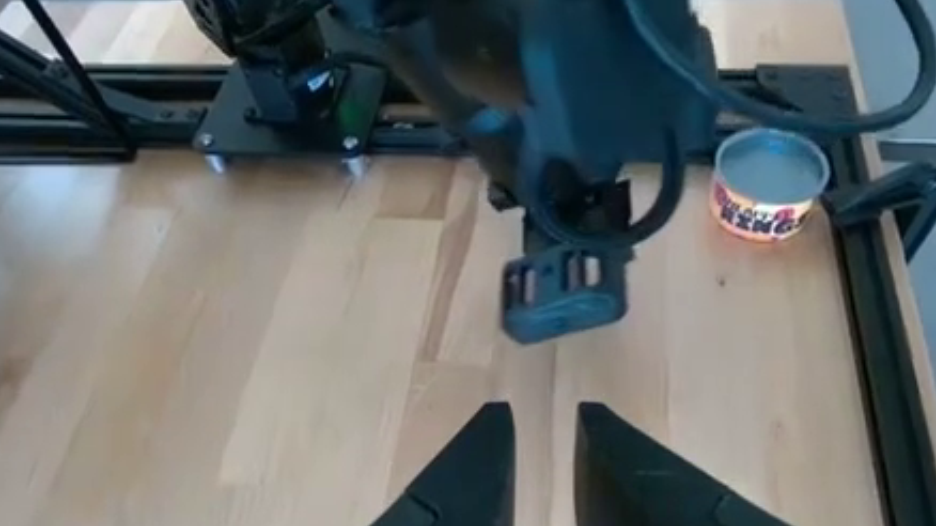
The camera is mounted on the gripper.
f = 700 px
<question>Ignoring left-right and up-down, how far ahead of the fingers along the tool axis is the small can located at (770, 176)?</question>
<answer>About 31.9 cm along the axis.</answer>
<question>Figure out whether the small can located at (770, 176) lies left or right of the hand.</question>
<answer>Easy: right.</answer>
